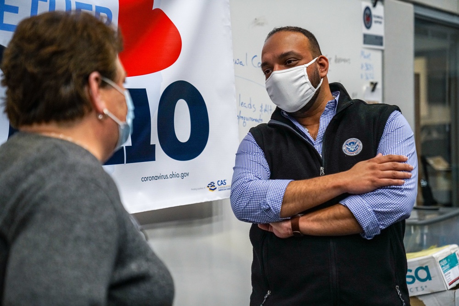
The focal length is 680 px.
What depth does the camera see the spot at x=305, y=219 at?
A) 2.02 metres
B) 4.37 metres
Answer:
A
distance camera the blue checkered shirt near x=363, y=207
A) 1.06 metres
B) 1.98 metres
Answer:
B
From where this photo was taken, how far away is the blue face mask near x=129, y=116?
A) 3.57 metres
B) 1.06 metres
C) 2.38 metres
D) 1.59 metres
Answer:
D
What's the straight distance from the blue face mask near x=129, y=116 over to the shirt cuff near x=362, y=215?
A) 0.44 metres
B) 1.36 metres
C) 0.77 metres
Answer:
C
